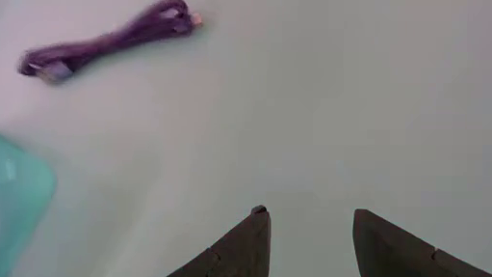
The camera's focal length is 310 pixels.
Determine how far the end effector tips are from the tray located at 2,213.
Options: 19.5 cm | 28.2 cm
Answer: 28.2 cm
